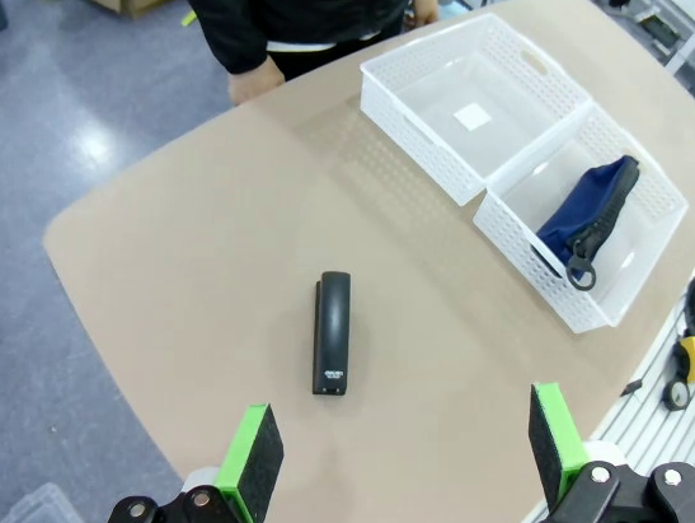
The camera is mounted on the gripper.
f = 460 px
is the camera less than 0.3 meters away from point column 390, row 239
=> No.
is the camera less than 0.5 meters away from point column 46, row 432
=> No.
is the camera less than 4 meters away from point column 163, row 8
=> Yes.
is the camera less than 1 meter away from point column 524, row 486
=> Yes.
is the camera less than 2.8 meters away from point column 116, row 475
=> Yes.
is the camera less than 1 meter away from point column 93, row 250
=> Yes.
